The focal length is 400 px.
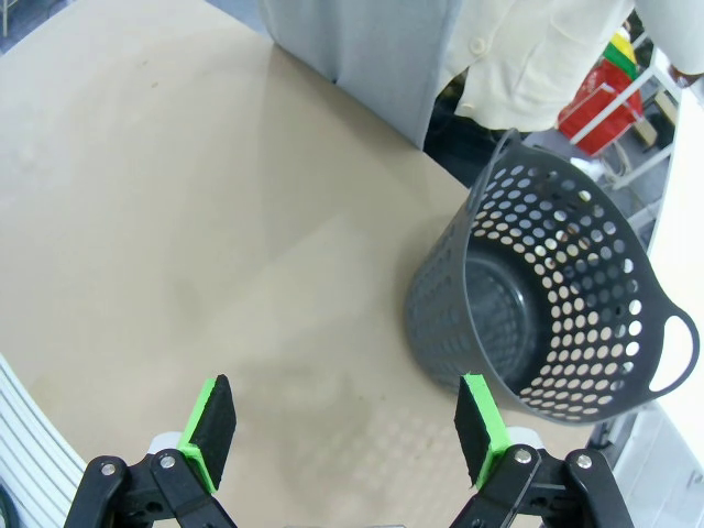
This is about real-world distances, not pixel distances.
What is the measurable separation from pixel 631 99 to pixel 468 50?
1.796m

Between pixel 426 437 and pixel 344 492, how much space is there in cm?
11.6

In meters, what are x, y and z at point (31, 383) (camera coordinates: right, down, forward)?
(-0.382, 0.129, 0.354)

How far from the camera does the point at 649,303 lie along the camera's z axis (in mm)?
338

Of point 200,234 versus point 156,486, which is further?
point 200,234

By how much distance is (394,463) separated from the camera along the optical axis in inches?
16.88

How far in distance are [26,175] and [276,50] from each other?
0.424 meters

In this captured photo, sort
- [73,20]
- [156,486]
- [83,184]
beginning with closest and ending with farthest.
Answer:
[156,486]
[83,184]
[73,20]

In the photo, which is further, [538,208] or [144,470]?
[538,208]

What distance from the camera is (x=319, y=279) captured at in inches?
18.48

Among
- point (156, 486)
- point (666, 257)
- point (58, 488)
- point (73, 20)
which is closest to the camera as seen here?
point (156, 486)

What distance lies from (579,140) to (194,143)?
2.070 metres

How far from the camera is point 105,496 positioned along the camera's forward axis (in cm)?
7.2

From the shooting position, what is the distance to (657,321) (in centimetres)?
32.5

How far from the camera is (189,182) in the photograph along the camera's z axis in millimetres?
467

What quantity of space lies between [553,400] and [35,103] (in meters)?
0.833

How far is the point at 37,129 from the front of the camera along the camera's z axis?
0.435m

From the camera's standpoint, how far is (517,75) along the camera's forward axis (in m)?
0.431

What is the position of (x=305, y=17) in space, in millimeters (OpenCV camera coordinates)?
(-60, -335, 441)

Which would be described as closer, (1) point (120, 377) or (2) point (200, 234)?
(1) point (120, 377)

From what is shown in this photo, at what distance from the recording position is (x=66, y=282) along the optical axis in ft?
1.304

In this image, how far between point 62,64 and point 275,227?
48.9 cm

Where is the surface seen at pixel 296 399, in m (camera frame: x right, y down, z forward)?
(-0.061, 0.138, 0.426)
